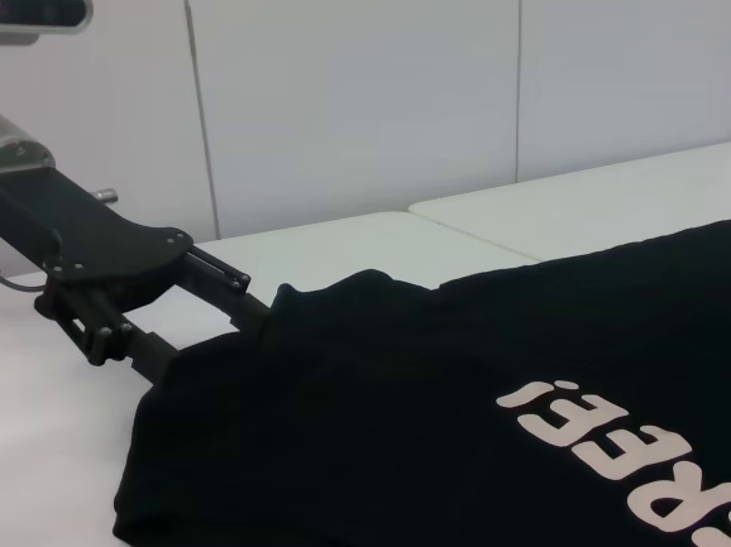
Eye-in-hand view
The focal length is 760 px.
Prompt: Is the point at (727, 455) more than 15 cm from where the picture was taken?
Options: Yes | No
Response: Yes

Prompt: I need to know which is nearer the camera, the point at (687, 44) or the point at (584, 270).
Options: the point at (584, 270) | the point at (687, 44)
Response: the point at (584, 270)

Prompt: The point at (157, 129) is it farther from camera than the point at (60, 377)?
Options: No | Yes
Response: Yes

Prompt: Along the viewing direction, how far away is the point at (529, 215)?
Options: 310.6 cm | 160.0 cm | 82.5 cm
Response: 82.5 cm

Prompt: From the camera, how far is the point at (357, 176)?
Options: 88.2 cm | 125.0 cm | 62.3 cm
Response: 88.2 cm

Prompt: Calculate the distance from the point at (687, 44) to the point at (727, 455).
Options: 82.1 cm | 162.8 cm
Response: 82.1 cm

